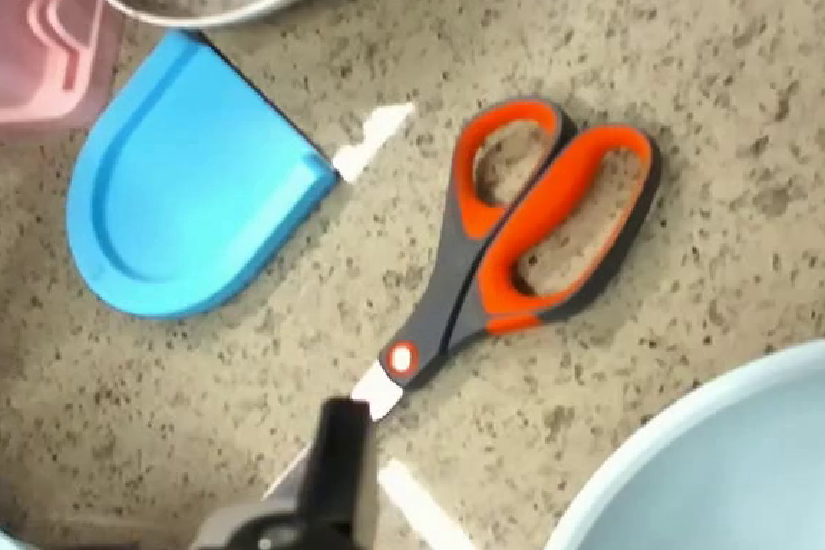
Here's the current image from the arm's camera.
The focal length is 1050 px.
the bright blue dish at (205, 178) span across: 0.10 meters
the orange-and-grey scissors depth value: 0.35 meters
